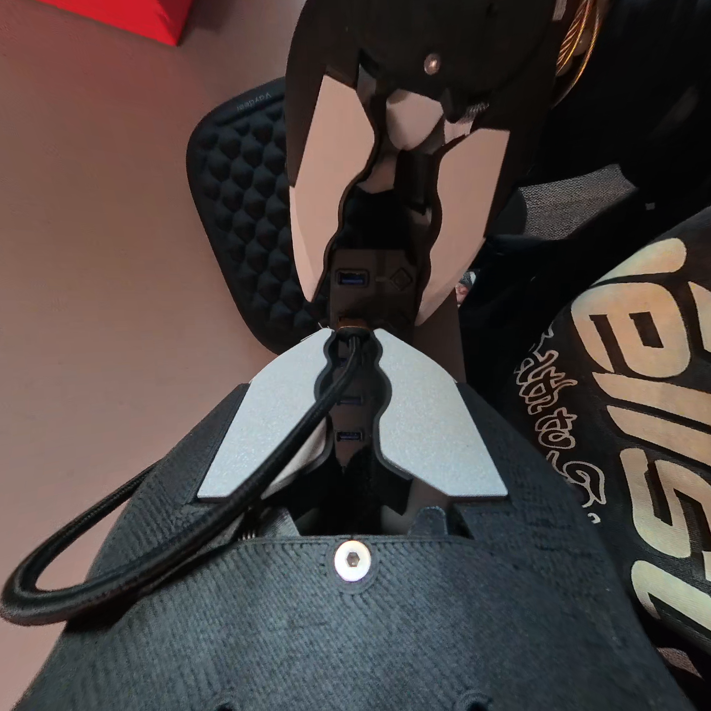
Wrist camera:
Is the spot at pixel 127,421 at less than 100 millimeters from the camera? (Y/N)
N.
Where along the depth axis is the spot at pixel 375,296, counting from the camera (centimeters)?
Roughly 15.5 centimeters.
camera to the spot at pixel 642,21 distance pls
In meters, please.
Roughly 0.177 meters.
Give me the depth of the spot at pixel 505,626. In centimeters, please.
Roughly 4.2 centimeters.
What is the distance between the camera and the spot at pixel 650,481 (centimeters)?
Roughly 18.0 centimeters.
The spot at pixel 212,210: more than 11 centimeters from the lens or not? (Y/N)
Y.
